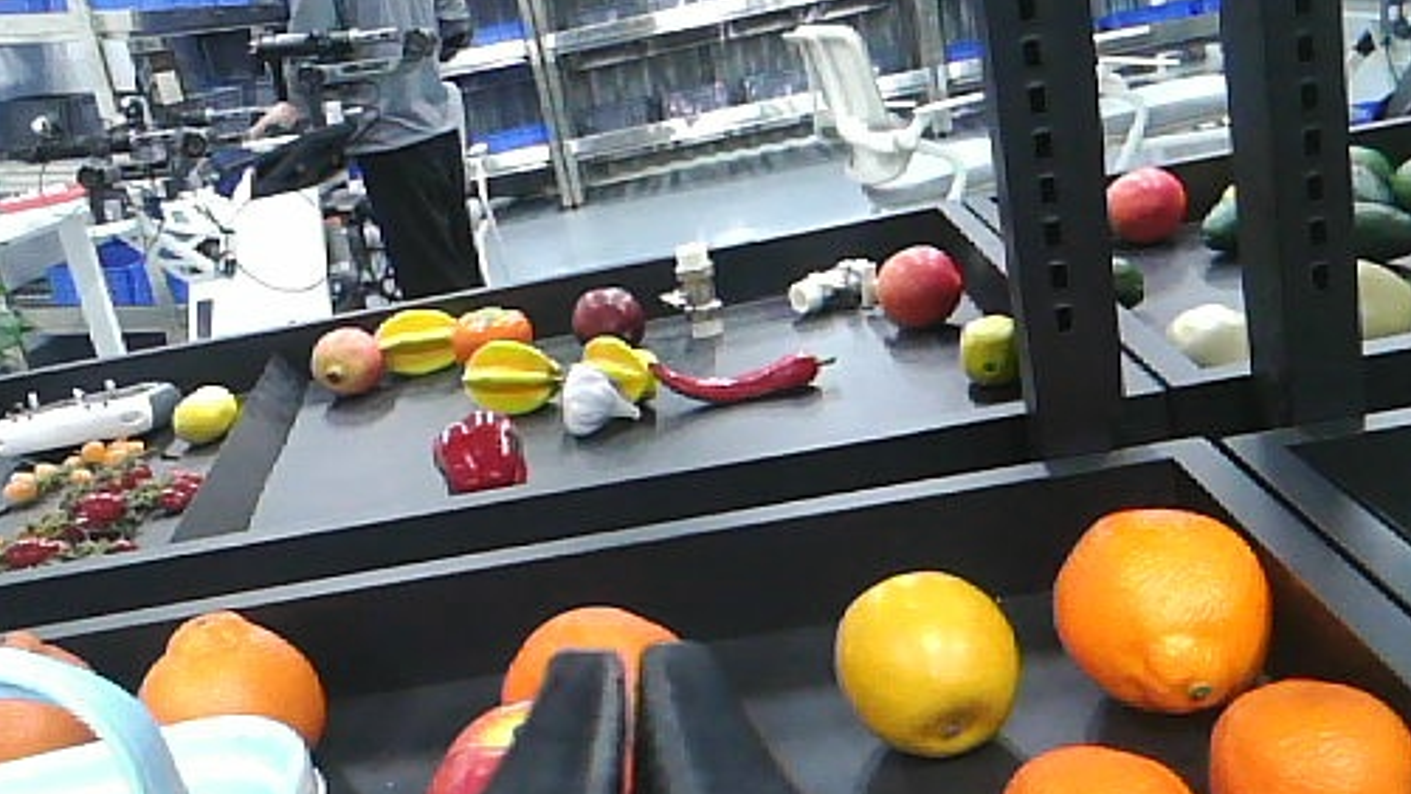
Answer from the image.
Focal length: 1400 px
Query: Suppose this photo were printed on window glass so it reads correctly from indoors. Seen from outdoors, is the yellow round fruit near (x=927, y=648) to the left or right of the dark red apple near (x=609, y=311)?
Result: Left.
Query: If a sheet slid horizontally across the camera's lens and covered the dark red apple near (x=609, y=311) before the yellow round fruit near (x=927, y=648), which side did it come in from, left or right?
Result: Left.
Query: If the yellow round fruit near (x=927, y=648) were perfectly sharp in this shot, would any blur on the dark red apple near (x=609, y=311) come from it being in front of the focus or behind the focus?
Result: Behind the focus.
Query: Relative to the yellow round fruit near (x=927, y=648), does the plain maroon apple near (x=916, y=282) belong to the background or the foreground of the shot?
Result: The background.
